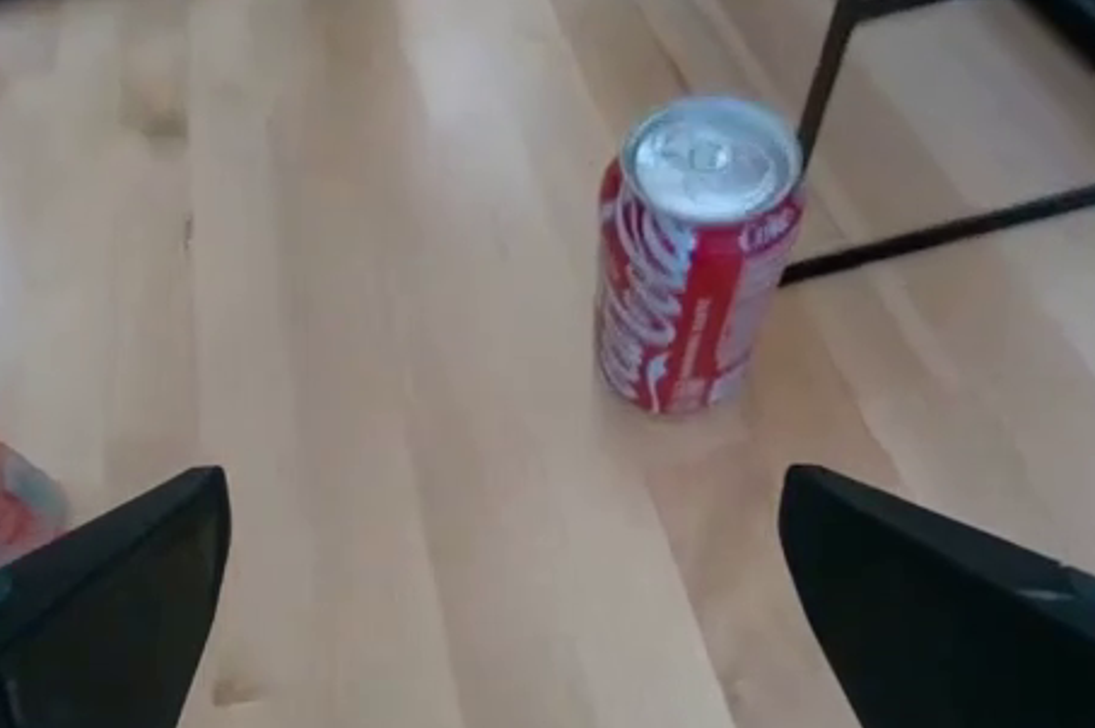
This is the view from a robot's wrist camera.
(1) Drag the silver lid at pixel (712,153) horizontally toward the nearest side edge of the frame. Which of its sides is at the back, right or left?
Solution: left
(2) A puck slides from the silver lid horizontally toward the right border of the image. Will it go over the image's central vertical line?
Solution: no
